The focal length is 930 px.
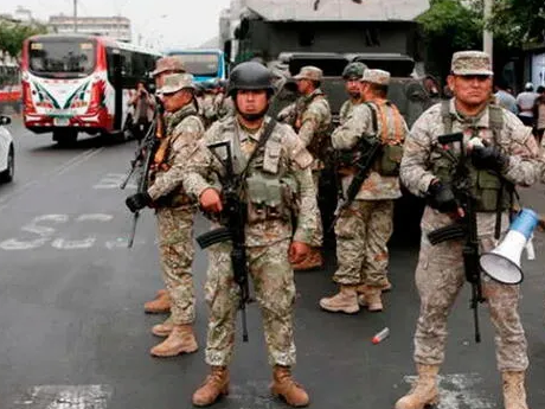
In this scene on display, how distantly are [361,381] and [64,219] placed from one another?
7261mm

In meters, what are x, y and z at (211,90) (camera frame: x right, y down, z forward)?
(-0.86, -1.61, 13.14)

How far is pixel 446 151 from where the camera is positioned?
5043mm

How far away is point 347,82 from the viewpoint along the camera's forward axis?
320 inches

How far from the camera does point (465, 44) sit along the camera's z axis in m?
27.8

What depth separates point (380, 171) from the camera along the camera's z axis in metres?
7.24

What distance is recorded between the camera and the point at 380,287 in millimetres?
7404

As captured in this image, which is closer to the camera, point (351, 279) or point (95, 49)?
point (351, 279)

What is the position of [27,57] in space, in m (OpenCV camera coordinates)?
(-6.50, -3.90, 24.60)

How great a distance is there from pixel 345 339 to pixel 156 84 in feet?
7.55

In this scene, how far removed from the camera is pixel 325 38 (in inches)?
499

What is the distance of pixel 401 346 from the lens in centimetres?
641

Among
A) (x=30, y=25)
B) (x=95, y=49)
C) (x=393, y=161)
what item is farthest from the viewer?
(x=30, y=25)

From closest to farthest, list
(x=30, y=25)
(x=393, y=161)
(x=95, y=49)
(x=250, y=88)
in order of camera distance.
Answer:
(x=250, y=88) → (x=393, y=161) → (x=95, y=49) → (x=30, y=25)

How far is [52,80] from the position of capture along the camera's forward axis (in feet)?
79.1

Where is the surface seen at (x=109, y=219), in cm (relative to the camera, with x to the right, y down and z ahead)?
(-212, 20, 1211)

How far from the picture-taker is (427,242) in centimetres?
516

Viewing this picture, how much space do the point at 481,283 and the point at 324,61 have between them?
6.64 meters

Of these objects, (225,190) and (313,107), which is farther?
(313,107)

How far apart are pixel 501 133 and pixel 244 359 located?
2233 millimetres

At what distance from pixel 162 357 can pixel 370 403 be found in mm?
1556

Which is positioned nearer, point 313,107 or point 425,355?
point 425,355

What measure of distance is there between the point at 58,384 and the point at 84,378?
0.59ft
